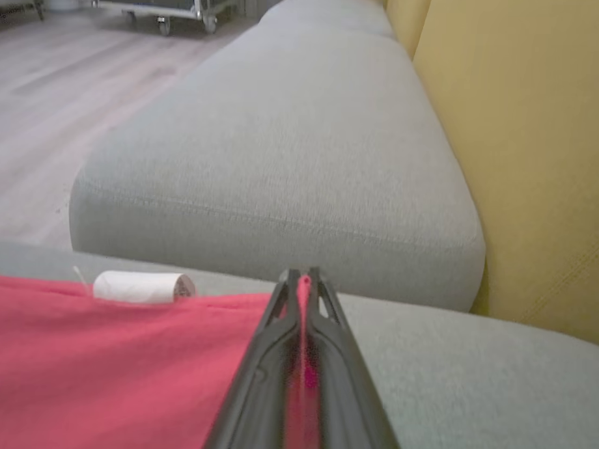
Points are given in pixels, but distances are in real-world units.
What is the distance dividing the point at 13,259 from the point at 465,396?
362 mm

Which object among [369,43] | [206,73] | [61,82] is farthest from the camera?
[61,82]

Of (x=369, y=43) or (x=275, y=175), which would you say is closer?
(x=275, y=175)

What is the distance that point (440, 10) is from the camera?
3.154 feet

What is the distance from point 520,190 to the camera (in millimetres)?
401

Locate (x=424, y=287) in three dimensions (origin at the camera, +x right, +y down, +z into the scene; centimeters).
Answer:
(15.2, 7.8, 38.5)

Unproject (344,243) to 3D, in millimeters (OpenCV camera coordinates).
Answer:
(53, 23, 374)

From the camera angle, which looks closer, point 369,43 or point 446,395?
point 446,395

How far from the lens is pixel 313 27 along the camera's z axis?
1060mm

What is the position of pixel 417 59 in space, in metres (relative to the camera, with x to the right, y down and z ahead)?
(0.391, -0.548, 1.108)

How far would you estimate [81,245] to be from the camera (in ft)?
1.356

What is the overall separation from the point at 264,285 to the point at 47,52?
2.186m

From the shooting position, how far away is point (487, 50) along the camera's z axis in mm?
587

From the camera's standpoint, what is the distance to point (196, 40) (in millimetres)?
2179

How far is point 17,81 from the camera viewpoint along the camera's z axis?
1425 mm

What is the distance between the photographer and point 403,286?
38.3 centimetres

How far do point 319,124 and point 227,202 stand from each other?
21.4 cm

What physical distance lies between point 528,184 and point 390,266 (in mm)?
197

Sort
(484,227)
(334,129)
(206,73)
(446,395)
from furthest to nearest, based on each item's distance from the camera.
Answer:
(206,73) > (334,129) > (484,227) > (446,395)

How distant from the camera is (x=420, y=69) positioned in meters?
1.019

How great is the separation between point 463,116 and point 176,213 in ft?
1.787

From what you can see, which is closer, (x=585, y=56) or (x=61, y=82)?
(x=585, y=56)

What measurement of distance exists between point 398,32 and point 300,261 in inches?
55.00
